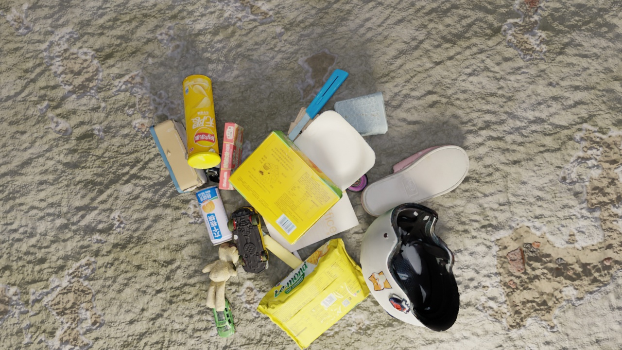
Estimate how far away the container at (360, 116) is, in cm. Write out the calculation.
Edge pixels: (334, 110), (383, 98)
Actual size across the view ~ 11.7 cm
Size in pixels = sqrt((383 - 334)**2 + (110 - 98)**2) = 50 px
Focal length ~ 450 px
Depth = focal length * actual size / size in pixels = 450 * 11.7 / 50 = 105.3 cm
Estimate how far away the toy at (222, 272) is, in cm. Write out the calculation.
Edge pixels: (230, 243), (208, 307)
Actual size across the view ~ 15.6 cm
Size in pixels = sqrt((230 - 208)**2 + (307 - 243)**2) = 68 px
Depth = focal length * actual size / size in pixels = 450 * 15.6 / 68 = 103.2 cm
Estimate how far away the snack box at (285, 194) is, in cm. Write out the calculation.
Edge pixels: (251, 153), (318, 220)
Actual size across the view ~ 21.1 cm
Size in pixels = sqrt((318 - 251)**2 + (220 - 153)**2) = 95 px
Depth = focal length * actual size / size in pixels = 450 * 21.1 / 95 = 99.9 cm
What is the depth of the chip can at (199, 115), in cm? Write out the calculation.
Edge pixels: (197, 74), (204, 169)
Actual size across the view ~ 21.7 cm
Size in pixels = sqrt((204 - 197)**2 + (169 - 74)**2) = 95 px
Depth = focal length * actual size / size in pixels = 450 * 21.7 / 95 = 102.8 cm
